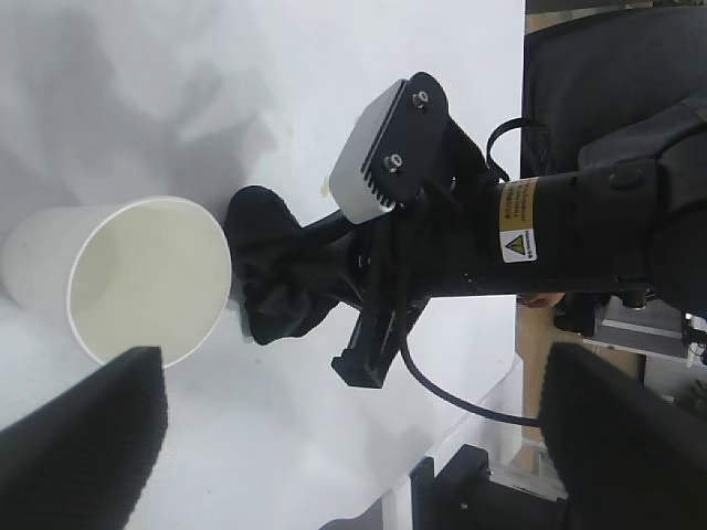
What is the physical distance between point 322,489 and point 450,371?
0.241 meters

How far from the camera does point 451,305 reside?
63.4 cm

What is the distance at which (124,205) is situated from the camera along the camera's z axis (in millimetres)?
204

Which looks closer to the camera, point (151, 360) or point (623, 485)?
point (623, 485)

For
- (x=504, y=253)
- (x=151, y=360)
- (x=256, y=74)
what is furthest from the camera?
(x=256, y=74)

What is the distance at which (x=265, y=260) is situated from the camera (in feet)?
1.018

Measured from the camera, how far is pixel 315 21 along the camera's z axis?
39.1 centimetres

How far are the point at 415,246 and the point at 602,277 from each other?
0.260 feet

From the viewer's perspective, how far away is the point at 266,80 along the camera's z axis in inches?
14.13

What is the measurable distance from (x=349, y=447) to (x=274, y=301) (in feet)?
0.770

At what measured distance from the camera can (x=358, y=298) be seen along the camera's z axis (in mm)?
276

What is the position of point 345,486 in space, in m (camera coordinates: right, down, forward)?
(-0.011, 0.217, 0.502)

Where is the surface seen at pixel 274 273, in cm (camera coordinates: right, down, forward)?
(-4.8, 1.4, 31.5)

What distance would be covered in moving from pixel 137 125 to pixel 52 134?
0.044 meters

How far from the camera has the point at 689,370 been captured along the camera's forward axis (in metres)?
3.393

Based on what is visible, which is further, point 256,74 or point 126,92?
point 256,74

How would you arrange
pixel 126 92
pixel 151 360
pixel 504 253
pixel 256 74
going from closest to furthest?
pixel 151 360, pixel 504 253, pixel 126 92, pixel 256 74

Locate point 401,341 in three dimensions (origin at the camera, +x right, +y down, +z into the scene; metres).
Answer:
(0.019, 0.041, 0.244)

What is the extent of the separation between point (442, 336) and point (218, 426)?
1.071 feet

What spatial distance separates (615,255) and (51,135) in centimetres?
25.4

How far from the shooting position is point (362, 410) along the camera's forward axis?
0.508 m

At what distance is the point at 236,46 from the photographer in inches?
13.22

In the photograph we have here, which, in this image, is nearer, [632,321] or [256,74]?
[256,74]
